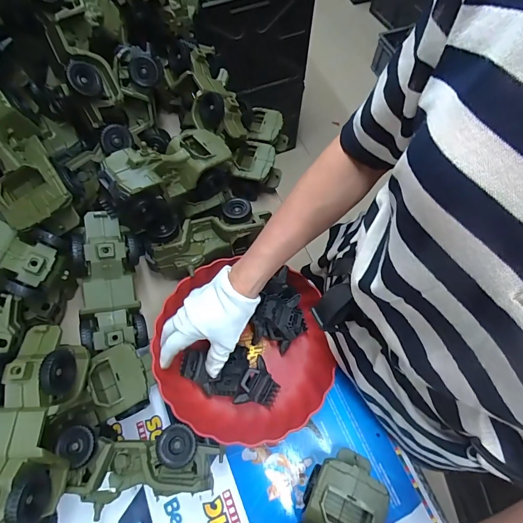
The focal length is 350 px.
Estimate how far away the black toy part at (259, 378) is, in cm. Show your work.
Edge pixels: (260, 356), (238, 404)
Actual size ≈ 7.0 cm
Size in the image = √((260 - 238)² + (404 - 356)²) = 53 px
Depth = focal length × actual size / size in the image = 350 × 7.0 / 53 = 46.2 cm
